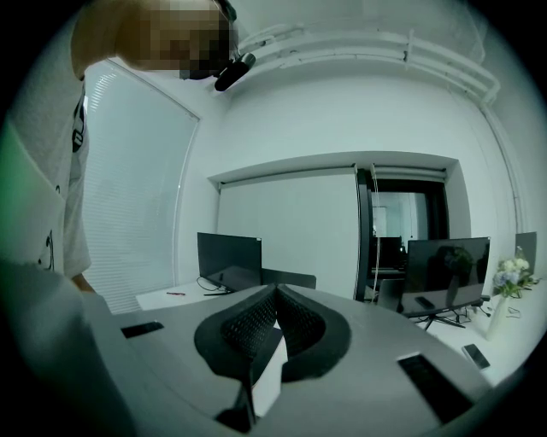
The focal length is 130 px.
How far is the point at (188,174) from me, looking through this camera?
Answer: 105.7 cm
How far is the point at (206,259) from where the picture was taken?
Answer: 91.4 cm
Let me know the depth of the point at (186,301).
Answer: 69.2 cm
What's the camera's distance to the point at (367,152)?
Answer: 71.2 cm
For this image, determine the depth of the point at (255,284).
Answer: 68.9 cm
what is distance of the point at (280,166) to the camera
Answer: 102.3 cm
